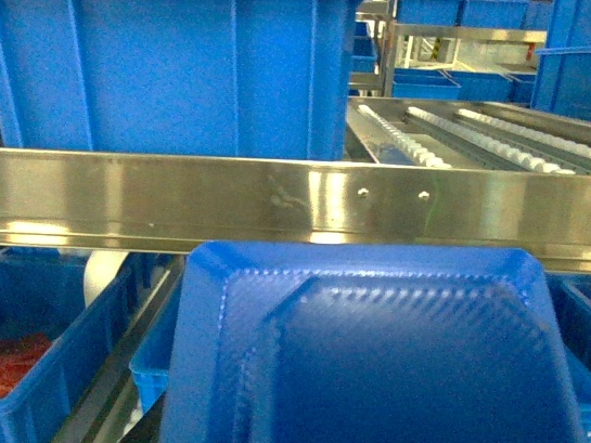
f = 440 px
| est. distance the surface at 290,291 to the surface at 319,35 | 331 mm. |
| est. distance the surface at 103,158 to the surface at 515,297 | 380 mm. |
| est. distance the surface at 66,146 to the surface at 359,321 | 407 mm. |
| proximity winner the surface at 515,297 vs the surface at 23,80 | The surface at 515,297. |
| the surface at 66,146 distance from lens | 402 mm. |
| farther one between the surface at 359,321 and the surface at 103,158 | The surface at 103,158. |
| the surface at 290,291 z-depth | 75 mm. |
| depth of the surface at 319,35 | 362 mm. |
